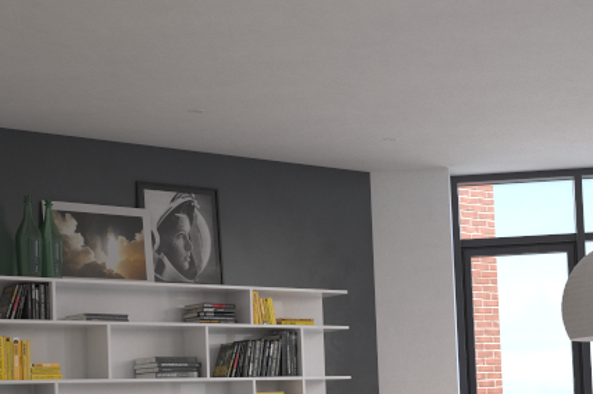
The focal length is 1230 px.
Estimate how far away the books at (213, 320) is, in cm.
809.5
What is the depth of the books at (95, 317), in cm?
757.6
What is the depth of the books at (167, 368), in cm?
788.6
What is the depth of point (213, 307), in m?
8.094
